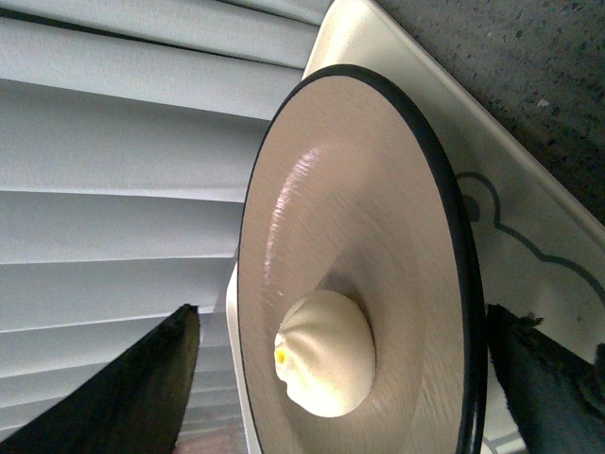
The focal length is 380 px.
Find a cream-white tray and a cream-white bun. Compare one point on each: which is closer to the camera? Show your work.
Cream-white tray: at (529, 228), depth ≈ 12.6 cm
Cream-white bun: at (326, 353), depth ≈ 16.1 cm
Compare the depths: 12.6 < 16.1
Closer to the camera: cream-white tray
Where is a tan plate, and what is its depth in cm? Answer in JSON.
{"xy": [378, 189], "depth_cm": 16.5}
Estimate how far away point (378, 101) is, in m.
0.14
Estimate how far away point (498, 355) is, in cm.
9.1
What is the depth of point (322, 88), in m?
0.17
